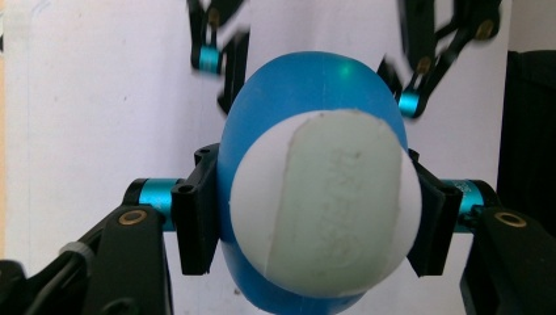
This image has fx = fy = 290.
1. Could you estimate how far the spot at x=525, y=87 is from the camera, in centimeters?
Close to 40.3 cm.
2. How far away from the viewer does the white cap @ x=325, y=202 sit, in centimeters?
Looks like 5.9 cm.
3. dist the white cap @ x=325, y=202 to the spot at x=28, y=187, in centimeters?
About 35.6 cm apart.
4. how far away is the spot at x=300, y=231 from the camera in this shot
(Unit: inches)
I'd say 2.4 in.
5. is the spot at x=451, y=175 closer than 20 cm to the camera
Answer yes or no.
No
